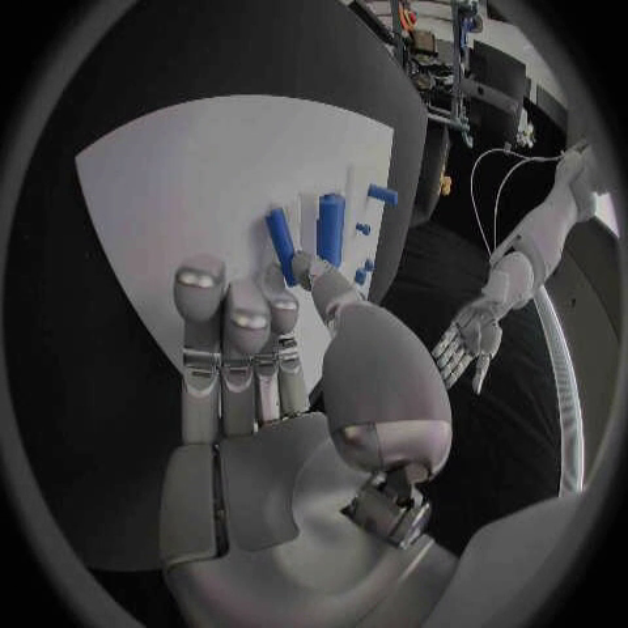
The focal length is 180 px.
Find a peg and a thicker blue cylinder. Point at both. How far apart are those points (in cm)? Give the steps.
Peg: at (281, 244), depth ≈ 12.7 cm
Thicker blue cylinder: at (329, 226), depth ≈ 15.5 cm
Offset in the image plane ≈ 4.4 cm
Depth offset = 15.5 - 12.7 = 2.8 cm
Total distance = √(offset in the image plane² + depth offset²) = √(4.4² + 2.8²) = 5.2 cm
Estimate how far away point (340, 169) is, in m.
0.171
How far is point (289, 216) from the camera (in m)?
0.148
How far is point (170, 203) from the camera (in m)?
0.075
